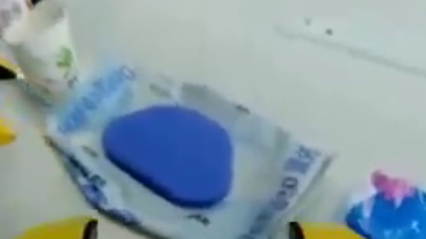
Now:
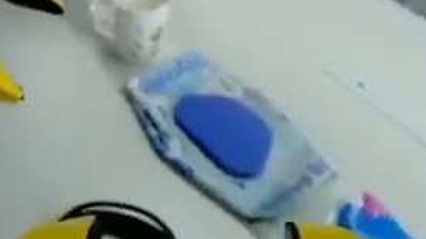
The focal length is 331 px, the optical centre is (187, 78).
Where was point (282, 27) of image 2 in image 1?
out of view
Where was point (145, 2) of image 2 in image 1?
[41, 25]
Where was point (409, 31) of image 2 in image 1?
out of view
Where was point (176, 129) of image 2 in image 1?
[111, 169]
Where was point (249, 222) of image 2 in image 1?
out of view
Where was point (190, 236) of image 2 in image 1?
out of view
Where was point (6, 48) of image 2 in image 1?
out of view
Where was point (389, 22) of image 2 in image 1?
out of view
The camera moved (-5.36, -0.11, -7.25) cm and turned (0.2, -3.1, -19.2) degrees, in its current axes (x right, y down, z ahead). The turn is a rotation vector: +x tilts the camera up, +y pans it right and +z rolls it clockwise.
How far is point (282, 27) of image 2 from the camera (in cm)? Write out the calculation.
In image 1: out of view, so can't triangulate
Depth by eye ≈ 54.7 cm
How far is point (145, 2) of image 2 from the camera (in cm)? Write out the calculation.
In image 1: (41, 25)
Lens distortion: too large to triangulate
Depth by eye ≈ 40.2 cm
